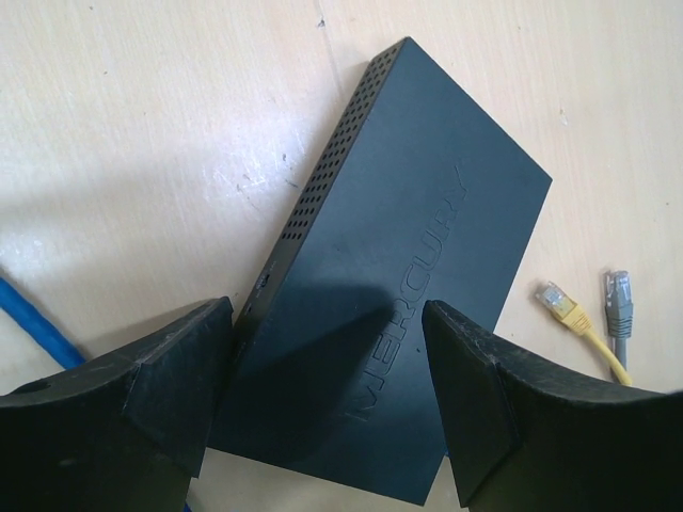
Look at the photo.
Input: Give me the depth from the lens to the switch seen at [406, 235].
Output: 15.5 cm
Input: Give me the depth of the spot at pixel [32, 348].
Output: 12.4 cm
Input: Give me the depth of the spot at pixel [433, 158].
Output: 15.9 cm
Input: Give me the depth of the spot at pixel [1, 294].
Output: 11.7 cm
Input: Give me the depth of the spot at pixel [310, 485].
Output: 17.2 cm
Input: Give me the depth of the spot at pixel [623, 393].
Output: 6.7 cm
